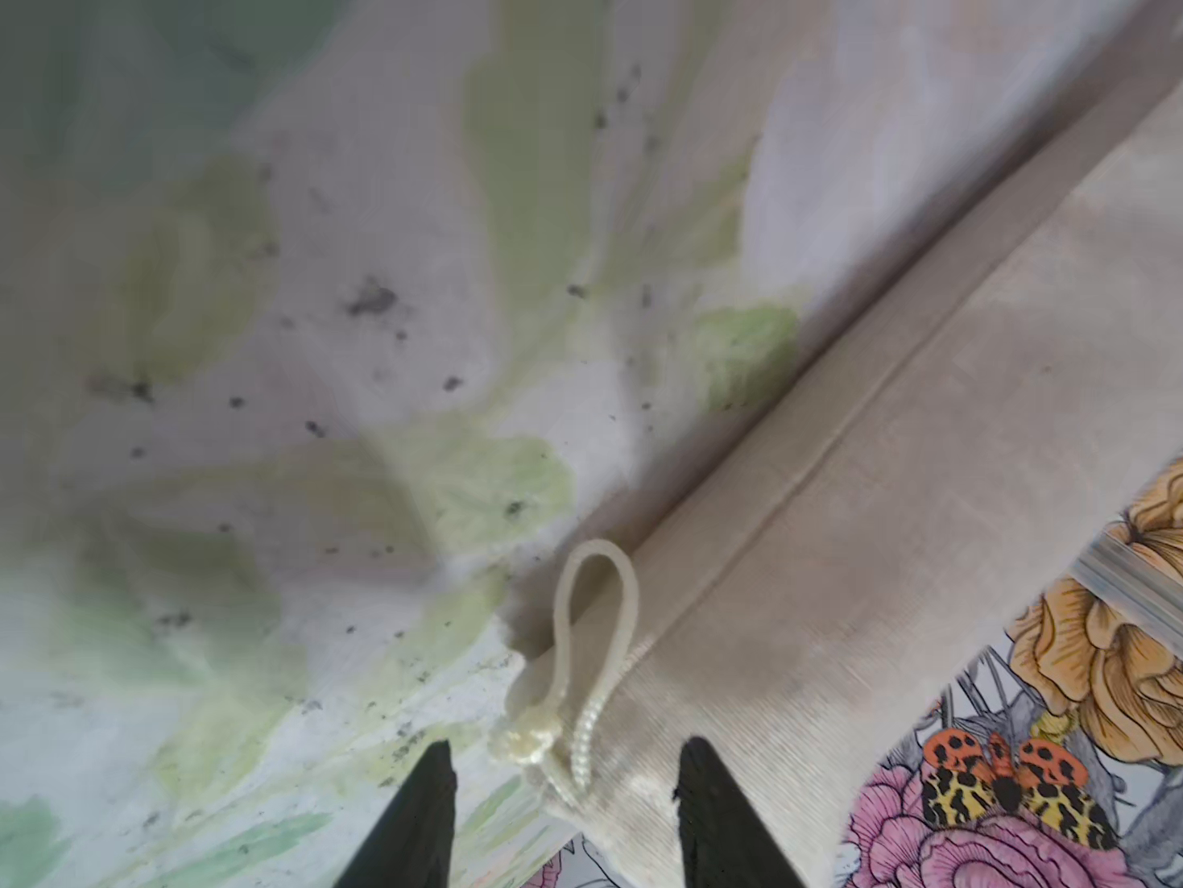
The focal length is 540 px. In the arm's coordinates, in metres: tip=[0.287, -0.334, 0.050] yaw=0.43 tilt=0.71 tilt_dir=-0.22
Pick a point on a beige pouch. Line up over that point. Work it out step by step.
Beige pouch: at (979, 425)
Spot straight below the gripper: (469, 593)
Error right in the picture ≈ 0.113 m
Error up in the picture ≈ 0.016 m
Picture right, in the arm's axes = (cos(yaw), sin(yaw)) = (cos(0.43), sin(0.43)) = (0.909, 0.417)
Picture up, in the arm's axes = (-sin(yaw), cos(yaw)) = (-0.417, 0.909)
Move = error right * picture right + error up * picture up = 0.113 * (0.909, 0.417) + 0.016 * (-0.417, 0.909) = (0.096, 0.062) m
New position = tip + move = (0.287, -0.334) + (0.096, 0.062) = (0.383, -0.272) m
Length of the move = sqrt(0.096^2 + 0.062^2) = 0.114 m
Already lined up (within 0.02 m)? 0.114 >= 0.02, so no
